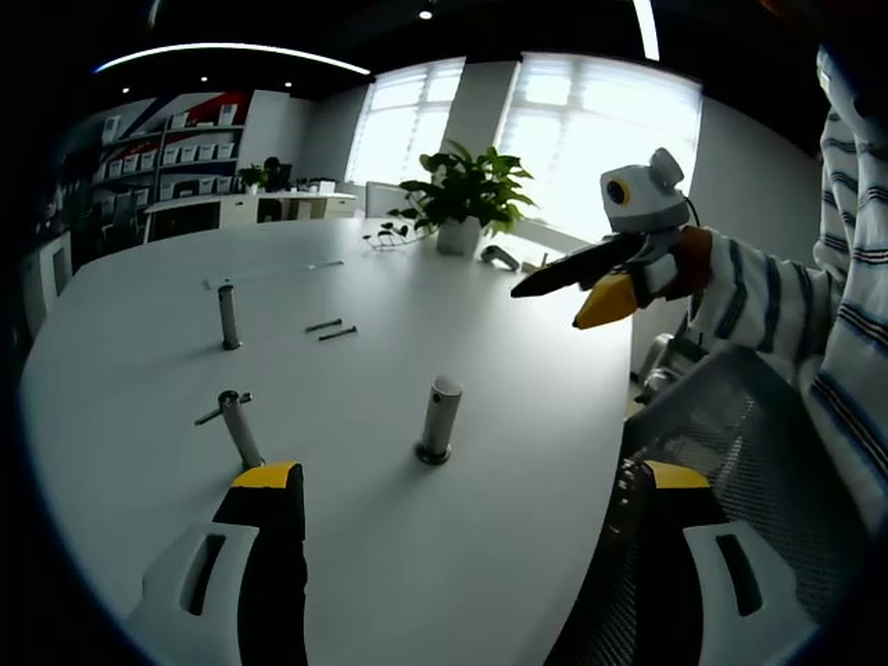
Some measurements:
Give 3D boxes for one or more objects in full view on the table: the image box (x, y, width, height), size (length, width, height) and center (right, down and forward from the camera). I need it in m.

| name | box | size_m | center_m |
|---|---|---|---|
| metal cylindrical pin | [415, 376, 48, 89] | [0.023, 0.015, 0.066] | [-0.004, 0.064, 0.192] |

